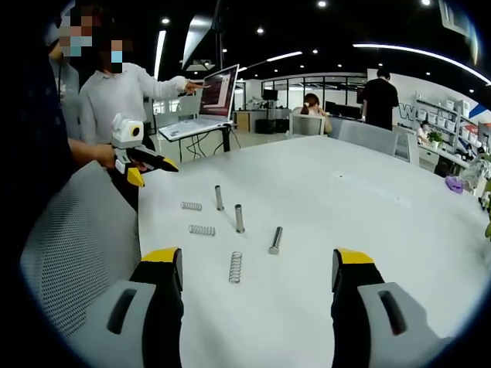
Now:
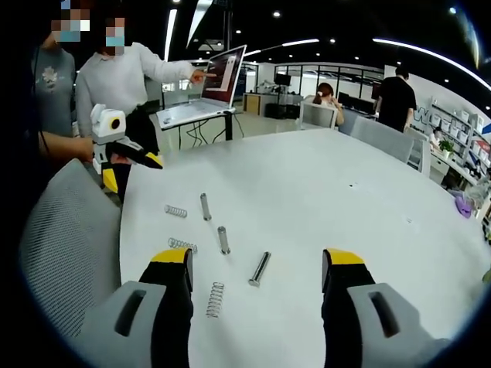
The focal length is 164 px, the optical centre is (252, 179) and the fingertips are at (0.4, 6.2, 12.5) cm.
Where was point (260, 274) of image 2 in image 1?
[276, 243]
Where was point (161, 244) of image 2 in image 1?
[181, 231]
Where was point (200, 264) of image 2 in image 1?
[218, 242]
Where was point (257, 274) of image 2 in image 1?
[271, 243]
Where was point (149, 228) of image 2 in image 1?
[168, 221]
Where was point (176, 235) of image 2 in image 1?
[195, 222]
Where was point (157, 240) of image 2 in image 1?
[177, 229]
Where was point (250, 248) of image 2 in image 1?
[264, 226]
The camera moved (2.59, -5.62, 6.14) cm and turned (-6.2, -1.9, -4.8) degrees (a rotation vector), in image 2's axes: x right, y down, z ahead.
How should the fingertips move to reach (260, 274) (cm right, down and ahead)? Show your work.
In image 1: (276, 243)
Lens distortion: too large to triangulate
Estimated depth: about 21.2 cm
Right of the camera: about 1.2 cm
Down from the camera: about 13.9 cm
From the fingertips = (right, down, depth) - fingertips = (1.2, 13.9, 21.2) - (0.4, 6.2, 12.5) = (0.8, 7.7, 8.7) cm
Between the fingers? no
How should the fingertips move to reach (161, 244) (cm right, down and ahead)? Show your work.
In image 1: (181, 231)
Lens distortion: too large to triangulate
Estimated depth: about 24.5 cm
Right of the camera: about -16.5 cm
Down from the camera: about 11.7 cm
From the fingertips = (right, down, depth) - fingertips = (-16.5, 11.7, 24.5) - (0.4, 6.2, 12.5) = (-16.9, 5.5, 12.0) cm
Between the fingers? no
